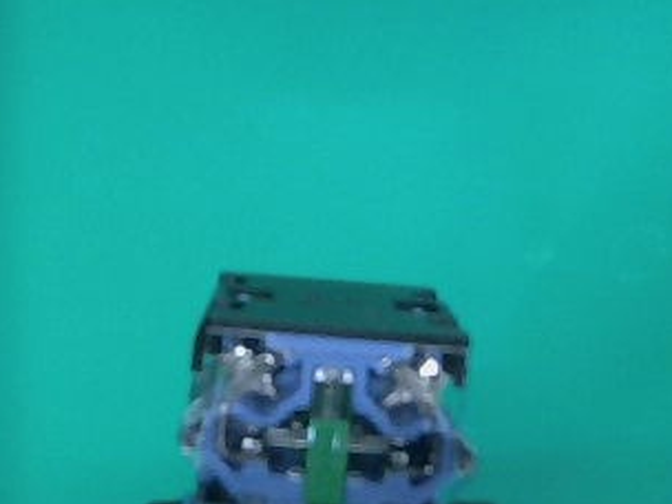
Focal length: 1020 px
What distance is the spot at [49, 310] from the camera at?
237 mm.
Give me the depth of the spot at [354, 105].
250 mm.
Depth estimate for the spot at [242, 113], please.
243 mm.
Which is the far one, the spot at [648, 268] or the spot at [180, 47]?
The spot at [648, 268].
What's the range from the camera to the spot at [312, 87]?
247 mm.
